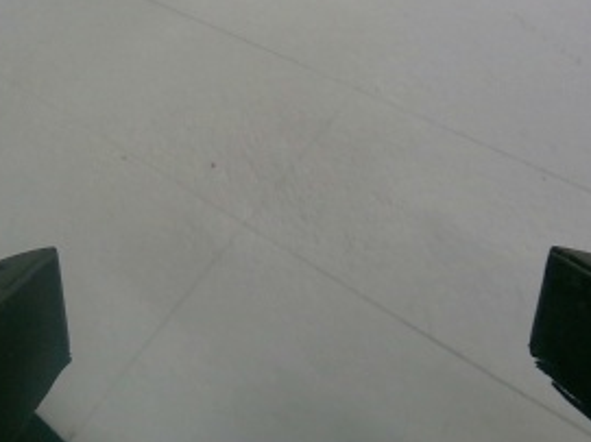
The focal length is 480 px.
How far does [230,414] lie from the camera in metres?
0.17

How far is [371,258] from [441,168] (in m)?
0.05

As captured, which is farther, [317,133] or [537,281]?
[317,133]

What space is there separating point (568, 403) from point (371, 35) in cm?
19.3

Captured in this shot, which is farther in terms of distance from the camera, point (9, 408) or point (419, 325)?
point (419, 325)

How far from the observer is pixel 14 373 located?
0.07m

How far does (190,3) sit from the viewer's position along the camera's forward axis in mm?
278

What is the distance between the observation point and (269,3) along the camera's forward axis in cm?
27.5

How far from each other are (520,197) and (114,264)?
175 millimetres

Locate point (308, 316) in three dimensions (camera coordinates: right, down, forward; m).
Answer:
(0.005, 0.038, 0.187)

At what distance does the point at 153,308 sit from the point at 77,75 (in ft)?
0.48

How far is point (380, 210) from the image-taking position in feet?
0.68

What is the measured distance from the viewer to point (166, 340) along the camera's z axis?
0.18 m

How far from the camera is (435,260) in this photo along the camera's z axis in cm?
19.6

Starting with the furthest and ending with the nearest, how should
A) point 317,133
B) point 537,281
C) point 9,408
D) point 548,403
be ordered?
1. point 317,133
2. point 537,281
3. point 548,403
4. point 9,408

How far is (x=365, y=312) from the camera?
186mm

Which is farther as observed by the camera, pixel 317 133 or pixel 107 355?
pixel 317 133

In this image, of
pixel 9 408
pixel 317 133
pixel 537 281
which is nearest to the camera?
pixel 9 408

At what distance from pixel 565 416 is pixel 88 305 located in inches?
7.19

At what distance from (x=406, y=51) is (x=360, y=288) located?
134 mm

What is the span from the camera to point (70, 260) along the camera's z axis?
20.1 cm

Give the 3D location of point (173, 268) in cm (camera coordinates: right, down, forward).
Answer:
(-5.2, 2.0, 19.8)

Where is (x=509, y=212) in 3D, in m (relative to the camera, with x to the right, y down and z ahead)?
(0.088, -0.003, 0.205)
